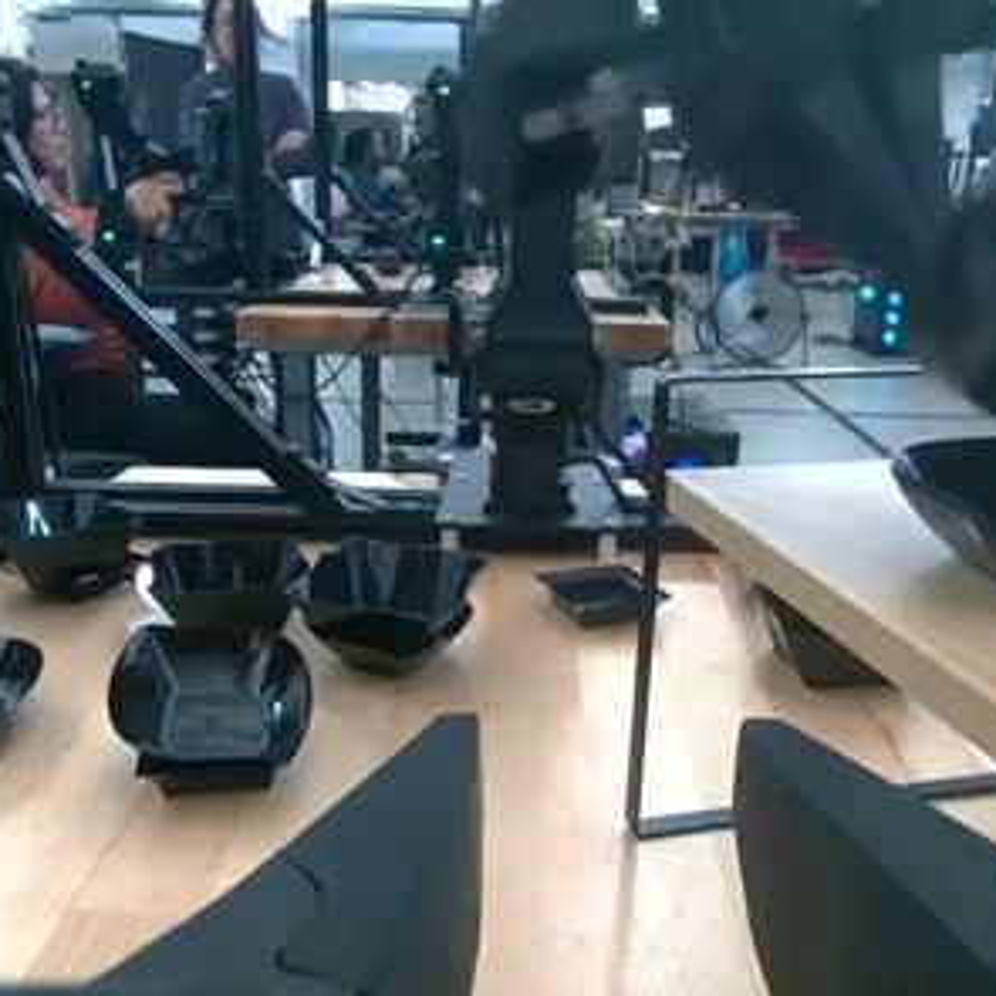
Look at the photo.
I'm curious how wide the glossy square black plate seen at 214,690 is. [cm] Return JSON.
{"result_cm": 9.0}

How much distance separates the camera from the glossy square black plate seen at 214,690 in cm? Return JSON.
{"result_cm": 52.3}

